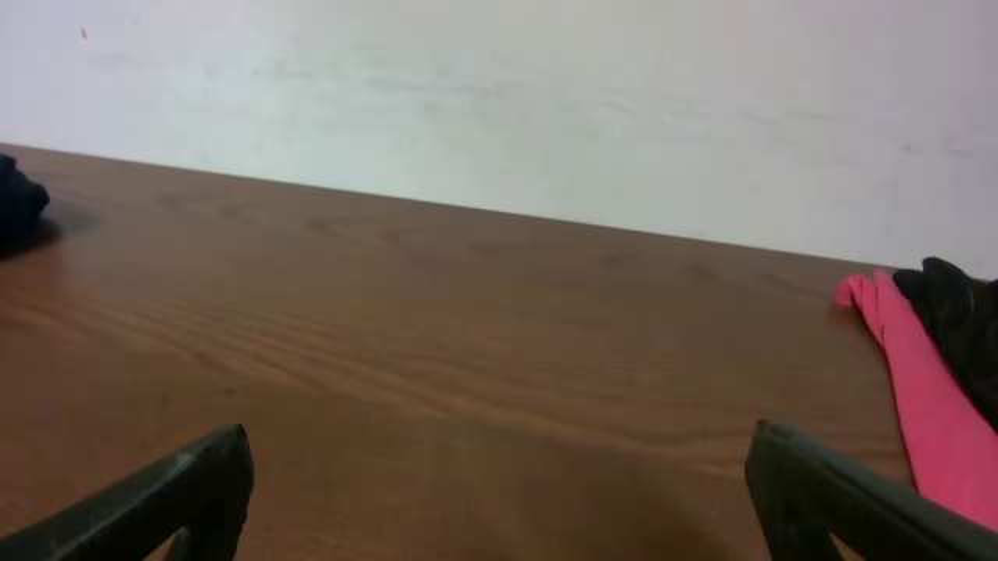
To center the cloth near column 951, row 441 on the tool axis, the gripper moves 0.294 meters right and 0.159 meters down.
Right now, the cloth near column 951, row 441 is 0.380 meters from the gripper tips.
